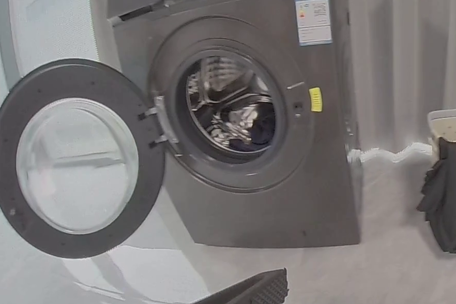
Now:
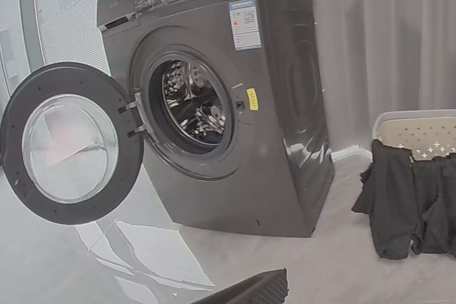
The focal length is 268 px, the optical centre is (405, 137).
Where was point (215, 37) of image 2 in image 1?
[273, 31]
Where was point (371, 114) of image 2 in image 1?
[397, 114]
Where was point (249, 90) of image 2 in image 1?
[313, 90]
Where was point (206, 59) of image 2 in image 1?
[258, 56]
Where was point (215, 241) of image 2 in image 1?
[250, 259]
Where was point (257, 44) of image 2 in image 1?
[328, 39]
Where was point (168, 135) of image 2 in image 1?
[196, 145]
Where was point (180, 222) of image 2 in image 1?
[203, 242]
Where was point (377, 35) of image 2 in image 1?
[403, 36]
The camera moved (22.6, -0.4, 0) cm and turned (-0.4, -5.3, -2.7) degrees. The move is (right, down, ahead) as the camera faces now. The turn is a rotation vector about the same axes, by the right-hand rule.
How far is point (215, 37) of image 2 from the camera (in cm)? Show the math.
Match in image 1: (273, 31)
Lens distortion: too large to triangulate
Estimated depth ≈ 51.7 cm
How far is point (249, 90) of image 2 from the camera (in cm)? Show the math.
Match in image 1: (313, 90)
Lens distortion: too large to triangulate
Estimated depth ≈ 57.8 cm
